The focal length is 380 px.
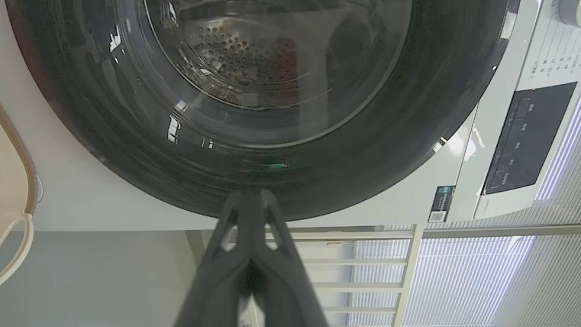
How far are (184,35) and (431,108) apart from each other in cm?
28.5

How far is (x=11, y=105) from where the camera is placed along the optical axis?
1.370ft

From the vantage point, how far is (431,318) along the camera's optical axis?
214.1 centimetres

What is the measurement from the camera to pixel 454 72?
1.246 ft

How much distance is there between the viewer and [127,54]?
1.280ft

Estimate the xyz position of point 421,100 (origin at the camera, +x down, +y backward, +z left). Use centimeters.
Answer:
(-6.6, -40.0, -13.5)

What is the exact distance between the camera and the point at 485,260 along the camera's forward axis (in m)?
1.875

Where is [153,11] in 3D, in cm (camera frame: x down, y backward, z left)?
(-17.1, -39.6, 15.4)

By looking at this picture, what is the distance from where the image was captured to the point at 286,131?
449mm

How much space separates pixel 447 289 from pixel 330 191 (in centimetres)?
181.8

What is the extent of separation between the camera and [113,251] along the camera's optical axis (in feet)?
3.117

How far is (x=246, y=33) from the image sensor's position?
1.365 ft

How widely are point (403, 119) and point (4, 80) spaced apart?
0.463 meters

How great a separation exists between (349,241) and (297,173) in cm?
139.6

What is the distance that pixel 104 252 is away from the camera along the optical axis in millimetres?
914

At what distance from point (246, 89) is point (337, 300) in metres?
1.753

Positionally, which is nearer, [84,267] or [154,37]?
[154,37]

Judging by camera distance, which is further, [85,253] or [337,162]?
[85,253]

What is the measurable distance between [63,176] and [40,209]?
0.284 feet

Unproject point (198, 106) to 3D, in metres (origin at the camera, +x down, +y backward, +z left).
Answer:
(-0.070, -0.450, 0.113)

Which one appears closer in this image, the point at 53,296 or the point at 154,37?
the point at 154,37
